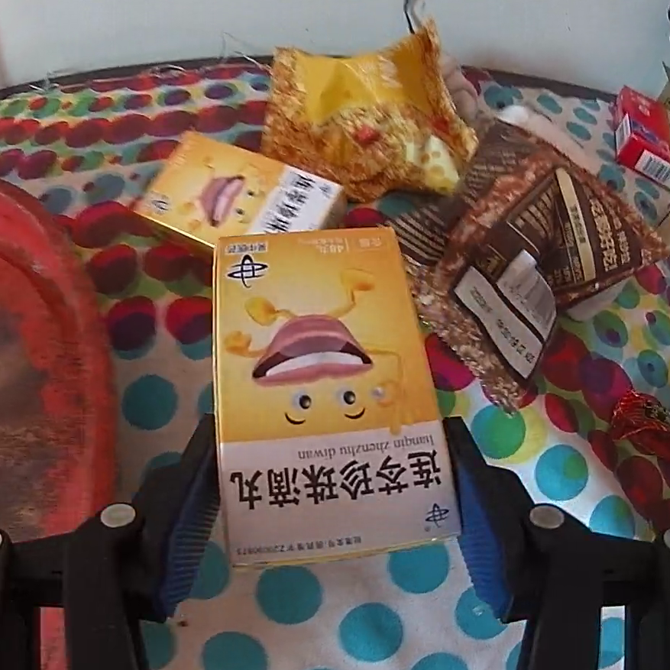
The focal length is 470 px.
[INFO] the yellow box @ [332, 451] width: 51 mm
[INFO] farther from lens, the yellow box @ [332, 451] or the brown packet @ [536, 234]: the brown packet
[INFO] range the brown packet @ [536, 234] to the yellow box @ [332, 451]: 120 mm
